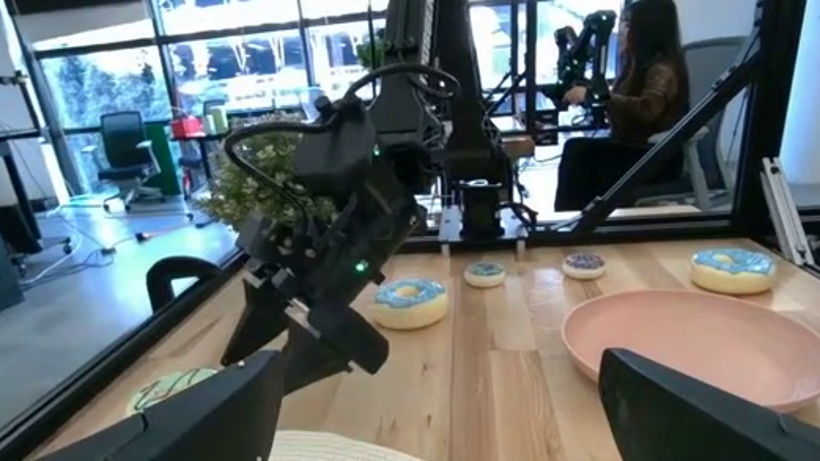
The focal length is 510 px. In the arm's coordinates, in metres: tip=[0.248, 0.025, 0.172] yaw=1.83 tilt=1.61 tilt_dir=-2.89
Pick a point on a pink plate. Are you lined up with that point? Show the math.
Pink plate: pixel (718, 337)
Where the gripper would land, going straight down: below the image
Offset right in the image ~ 0.255 m
Offset up in the image ~ 0.308 m
Image right, in the arm's axes = (cos(yaw), sin(yaw)) = (cos(1.83), sin(1.83)) = (-0.256, 0.967)
Image up, in the arm's axes = (-sin(yaw), cos(yaw)) = (-0.967, -0.256)
Move = offset right * image right + offset up * image up = 0.255 * (-0.256, 0.967) + 0.308 * (-0.967, -0.256) = (-0.363, 0.168) m
Goal = tip + move = (0.248, 0.025) + (-0.363, 0.168) = (-0.115, 0.193) m
Distance to move = sqrt((-0.363)**2 + 0.168**2) = 0.400 m
Lined up (within 0.02 m)? 0.400 >= 0.02, so no
